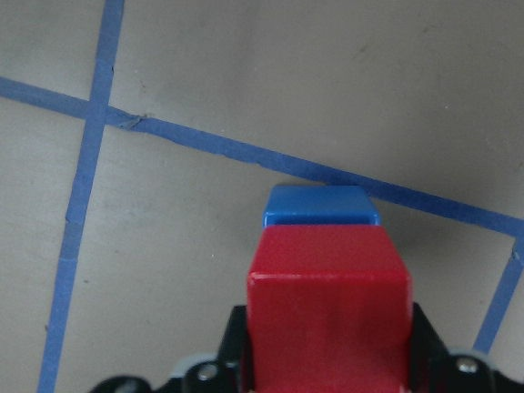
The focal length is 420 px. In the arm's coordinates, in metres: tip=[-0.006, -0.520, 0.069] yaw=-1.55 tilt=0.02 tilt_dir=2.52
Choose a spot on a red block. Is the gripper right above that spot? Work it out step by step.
Red block: at (327, 312)
Where the gripper would land: (324, 326)
Error right in the image ≈ 0.000 m
Error up in the image ≈ 0.019 m
Image right, in the arm's axes = (cos(yaw), sin(yaw)) = (cos(-1.55), sin(-1.55)) = (0.021, -1.000)
Image up, in the arm's axes = (-sin(yaw), cos(yaw)) = (1.000, 0.021)
Move = error right × image right + error up × image up = 0.000 × (0.021, -1.000) + 0.019 × (1.000, 0.021) = (0.019, 0.000) m
Goal = tip + move = (-0.006, -0.520) + (0.019, 0.000) = (0.013, -0.520) m
Distance to move = √(0.019² + 0.000²) = 0.019 m
Lined up (within 0.02 m)? 0.019 < 0.02, so yes
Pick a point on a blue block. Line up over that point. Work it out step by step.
Blue block: at (319, 206)
Where the gripper would land: (324, 326)
Error right in the image ≈ 0.001 m
Error up in the image ≈ 0.040 m
Image right, in the arm's axes = (cos(yaw), sin(yaw)) = (cos(-1.55), sin(-1.55)) = (0.021, -1.000)
Image up, in the arm's axes = (-sin(yaw), cos(yaw)) = (1.000, 0.021)
Move = error right × image right + error up × image up = 0.001 × (0.021, -1.000) + 0.040 × (1.000, 0.021) = (0.040, 0.000) m
Goal = tip + move = (-0.006, -0.520) + (0.040, 0.000) = (0.034, -0.520) m
Distance to move = √(0.040² + 0.000²) = 0.040 m
Lined up already (within 0.02 m)? 0.040 ≥ 0.02, so no
